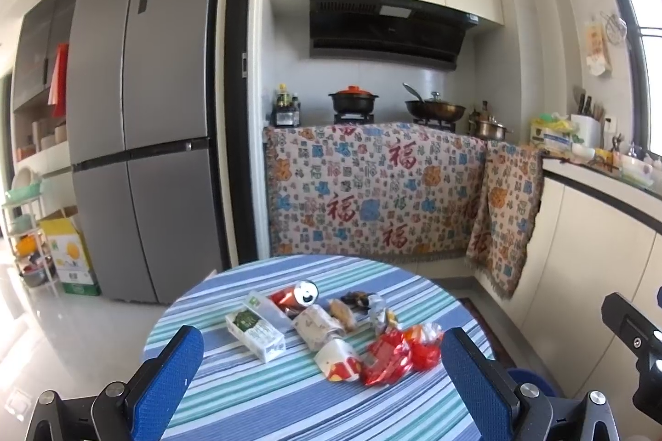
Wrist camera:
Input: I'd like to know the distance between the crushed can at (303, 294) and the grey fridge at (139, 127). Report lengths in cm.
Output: About 97.2 cm.
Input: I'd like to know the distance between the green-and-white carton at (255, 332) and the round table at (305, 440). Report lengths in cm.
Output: About 19.9 cm.
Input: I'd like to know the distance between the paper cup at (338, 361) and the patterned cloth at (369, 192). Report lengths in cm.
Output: About 82.0 cm.
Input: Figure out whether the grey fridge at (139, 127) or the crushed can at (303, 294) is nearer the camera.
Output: The crushed can is closest.
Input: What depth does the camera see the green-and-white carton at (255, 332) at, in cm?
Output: 45.1 cm, roughly.
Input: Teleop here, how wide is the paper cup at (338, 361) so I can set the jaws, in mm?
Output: 63 mm or so.
